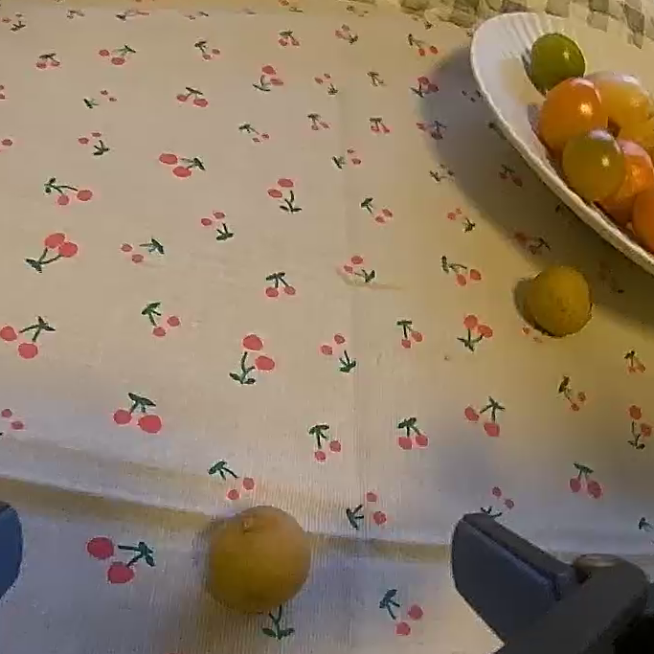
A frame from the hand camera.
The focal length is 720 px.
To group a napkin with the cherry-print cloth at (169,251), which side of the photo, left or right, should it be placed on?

left

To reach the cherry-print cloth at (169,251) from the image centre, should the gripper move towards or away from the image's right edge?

away from

